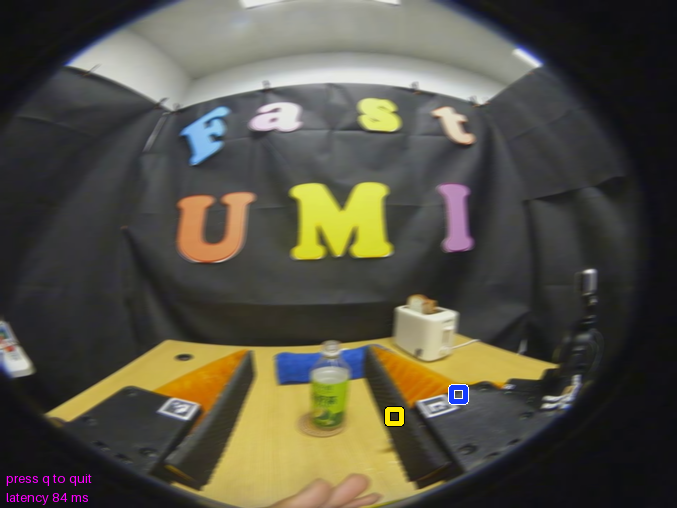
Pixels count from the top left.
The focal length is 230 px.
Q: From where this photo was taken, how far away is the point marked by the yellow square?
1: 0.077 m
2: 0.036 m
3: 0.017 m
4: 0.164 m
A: 1: 0.077 m
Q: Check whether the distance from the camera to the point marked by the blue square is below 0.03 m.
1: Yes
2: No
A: 2: No
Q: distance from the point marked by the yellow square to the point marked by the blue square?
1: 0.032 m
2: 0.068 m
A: 1: 0.032 m
